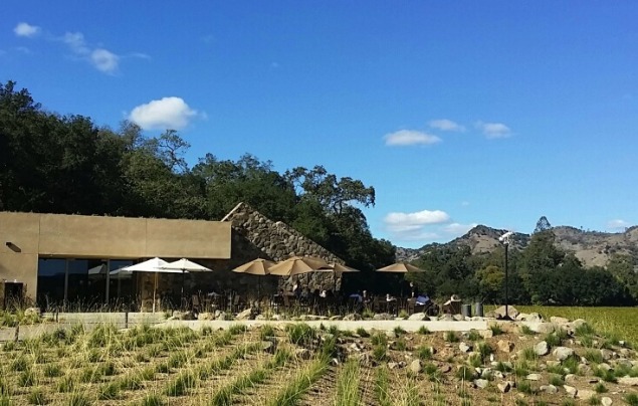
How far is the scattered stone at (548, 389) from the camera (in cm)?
1373.4
